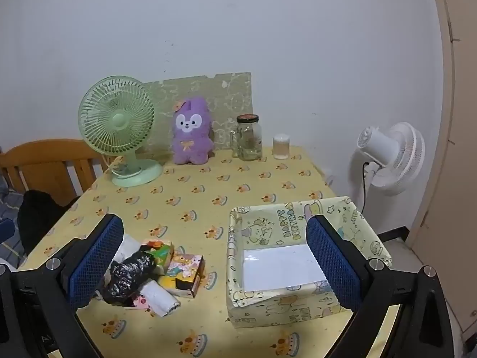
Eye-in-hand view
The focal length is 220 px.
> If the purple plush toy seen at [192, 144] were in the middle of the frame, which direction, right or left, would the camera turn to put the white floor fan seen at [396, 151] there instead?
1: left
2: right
2
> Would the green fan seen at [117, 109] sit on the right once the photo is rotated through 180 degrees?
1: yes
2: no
1
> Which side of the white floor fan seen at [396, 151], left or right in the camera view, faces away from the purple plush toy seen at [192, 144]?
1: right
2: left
1
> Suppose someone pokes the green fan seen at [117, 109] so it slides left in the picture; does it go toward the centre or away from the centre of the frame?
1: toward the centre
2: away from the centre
2
